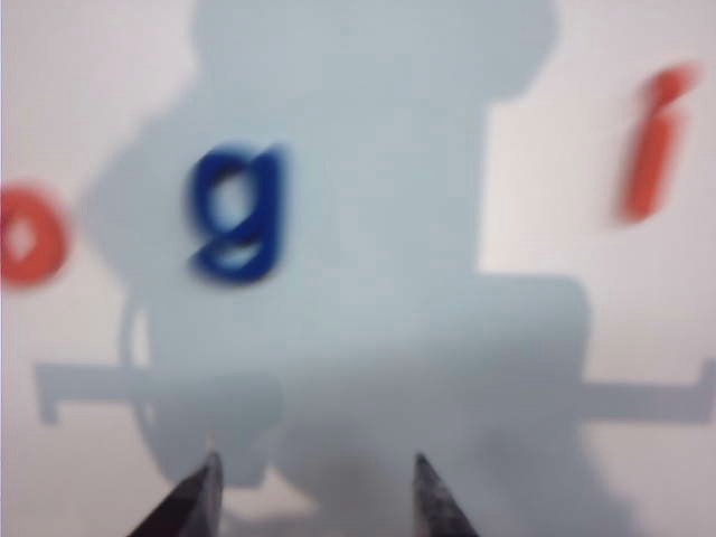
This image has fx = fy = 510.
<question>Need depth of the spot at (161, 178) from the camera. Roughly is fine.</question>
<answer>About 13 cm</answer>
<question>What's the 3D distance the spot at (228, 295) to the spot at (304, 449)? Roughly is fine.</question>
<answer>About 5 cm</answer>
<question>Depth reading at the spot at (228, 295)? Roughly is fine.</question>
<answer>About 14 cm</answer>
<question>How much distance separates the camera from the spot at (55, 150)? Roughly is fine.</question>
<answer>About 13 cm</answer>
